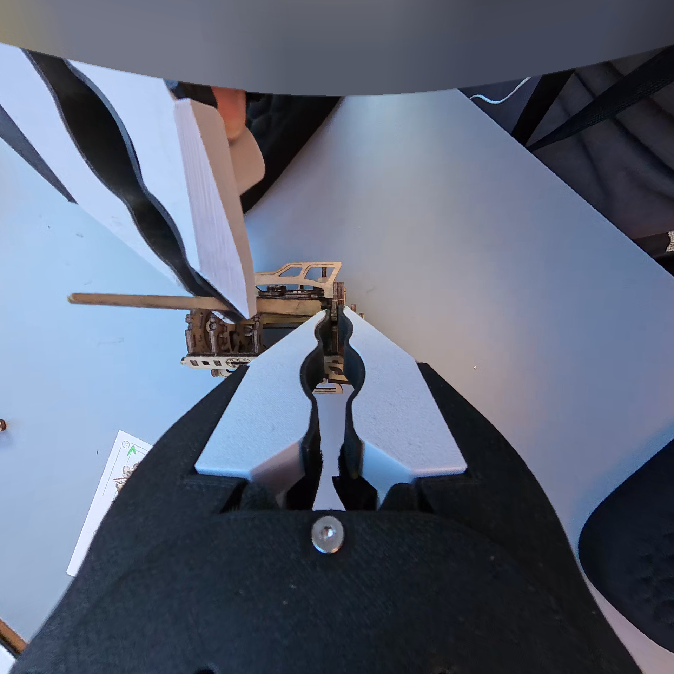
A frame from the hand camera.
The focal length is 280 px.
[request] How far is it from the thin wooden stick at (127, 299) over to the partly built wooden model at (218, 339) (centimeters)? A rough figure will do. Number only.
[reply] 4
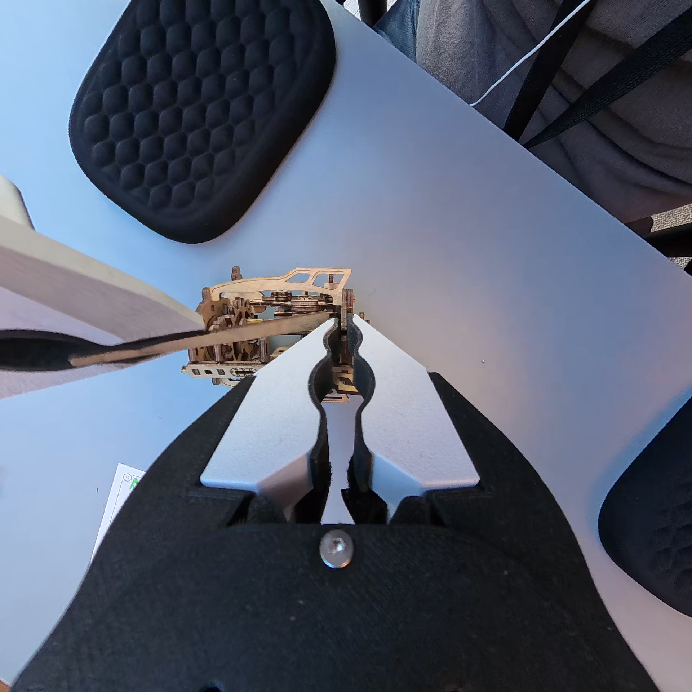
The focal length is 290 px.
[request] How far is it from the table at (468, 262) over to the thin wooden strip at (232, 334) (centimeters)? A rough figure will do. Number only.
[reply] 17
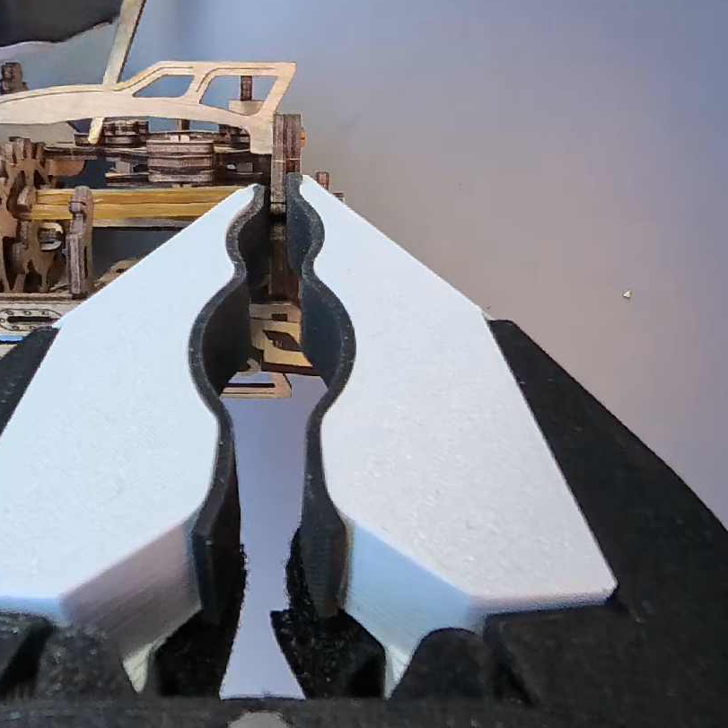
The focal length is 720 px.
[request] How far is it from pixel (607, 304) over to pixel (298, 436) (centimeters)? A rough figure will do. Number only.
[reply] 10
